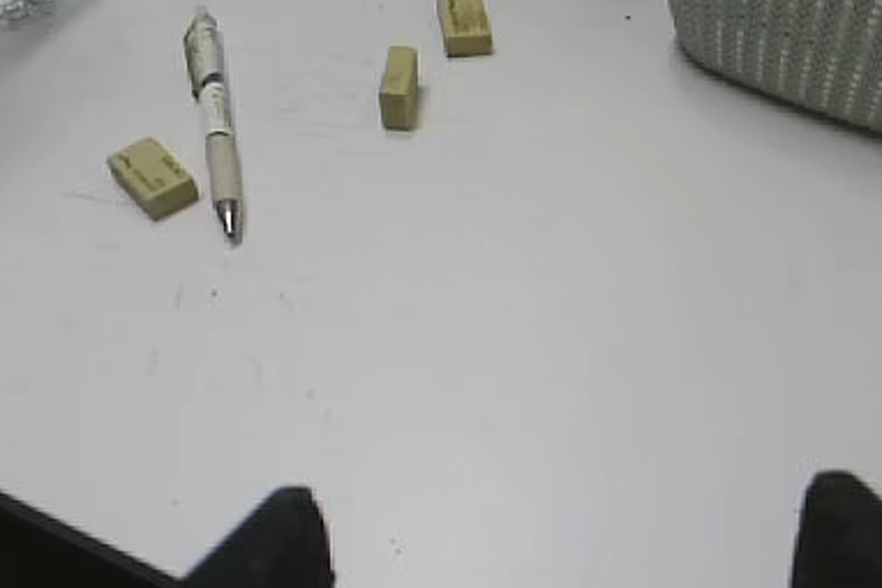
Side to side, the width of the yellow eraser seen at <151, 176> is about two centimetres.
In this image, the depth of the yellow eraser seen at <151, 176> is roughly forty-five centimetres.
